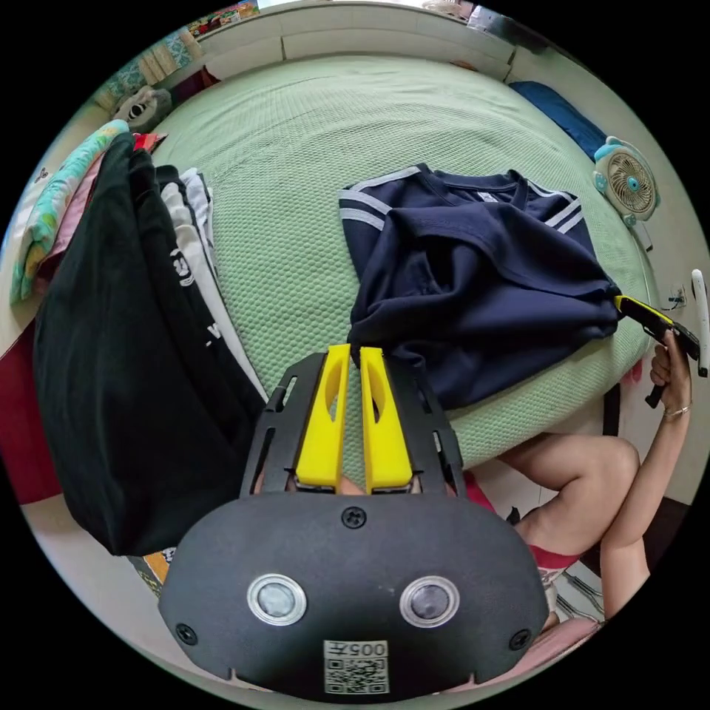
<question>What distance is the spot at pixel (211,443) from the camera at? In cm, please.</question>
<answer>About 13 centimetres.</answer>
<question>Depth reading at the spot at pixel (172,375)? In cm, please.</question>
<answer>Around 11 centimetres.</answer>
<question>Range to the spot at pixel (366,545)? In cm, please.</question>
<answer>4 centimetres from the camera.</answer>
<question>Is the spot at pixel (501,438) less than 36 centimetres out from the lens? Return a boolean.</question>
<answer>true</answer>
<question>I need the actual distance from the spot at pixel (344,314) to the spot at pixel (211,443), not the on-screen one. In cm, please.</question>
<answer>Best guess: 19 centimetres.</answer>
<question>how far is it the spot at pixel (237,301) to the spot at pixel (366,545)
In cm, please.</question>
<answer>It comes to 27 centimetres.</answer>
<question>Give me the range from the camera to the spot at pixel (344,314). In cm, please.</question>
<answer>24 centimetres from the camera.</answer>
